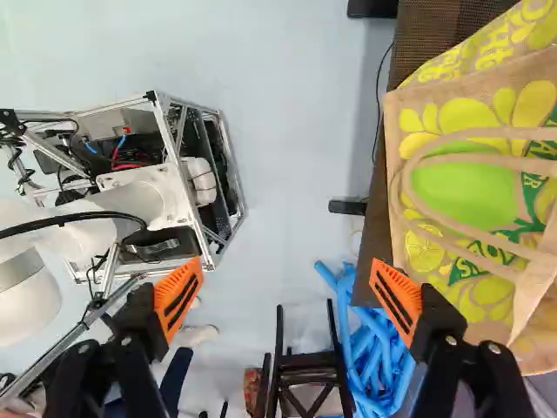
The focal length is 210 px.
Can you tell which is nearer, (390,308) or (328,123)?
(390,308)

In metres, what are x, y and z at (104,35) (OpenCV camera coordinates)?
(-0.872, -0.877, 0.957)

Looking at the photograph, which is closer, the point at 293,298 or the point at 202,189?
the point at 202,189

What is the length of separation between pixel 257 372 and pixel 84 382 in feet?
6.89

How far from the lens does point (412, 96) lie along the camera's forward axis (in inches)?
15.56

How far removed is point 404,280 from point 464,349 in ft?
0.15

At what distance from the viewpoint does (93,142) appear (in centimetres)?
64.2

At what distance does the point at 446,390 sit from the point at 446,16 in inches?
23.71

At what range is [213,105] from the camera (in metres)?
1.05

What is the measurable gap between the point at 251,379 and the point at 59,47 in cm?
249.0

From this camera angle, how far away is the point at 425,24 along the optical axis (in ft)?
1.28

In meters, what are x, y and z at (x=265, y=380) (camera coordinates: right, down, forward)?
(-0.152, 1.196, 1.525)

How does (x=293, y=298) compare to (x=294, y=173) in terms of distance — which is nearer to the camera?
(x=294, y=173)

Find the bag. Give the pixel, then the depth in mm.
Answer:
(470, 195), 361 mm

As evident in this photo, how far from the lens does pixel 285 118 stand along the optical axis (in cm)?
105.6

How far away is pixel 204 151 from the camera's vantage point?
804mm

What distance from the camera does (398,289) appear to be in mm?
136

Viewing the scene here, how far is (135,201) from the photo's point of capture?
0.52 meters
